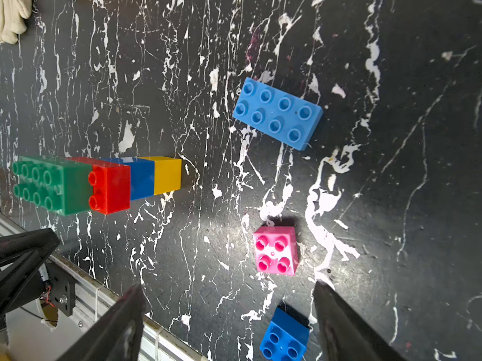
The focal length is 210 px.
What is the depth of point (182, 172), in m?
0.236
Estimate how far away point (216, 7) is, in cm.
20.0
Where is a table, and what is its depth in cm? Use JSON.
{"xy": [429, 177], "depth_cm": 13.8}
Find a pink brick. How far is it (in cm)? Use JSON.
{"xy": [275, 250], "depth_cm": 17.2}
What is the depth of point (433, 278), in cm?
14.1
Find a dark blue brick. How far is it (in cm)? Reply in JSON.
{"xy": [285, 336], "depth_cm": 17.5}
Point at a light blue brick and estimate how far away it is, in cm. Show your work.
Location: (278, 114)
Endpoints: (238, 99), (314, 130)
Apparent span = √((314 − 238)² + (130 − 99)²) = 82 px
Physical span ≈ 6.5 cm
Distance from the camera = focal length × physical span / apparent span = 210 × 6.5 / 82 = 16.6 cm
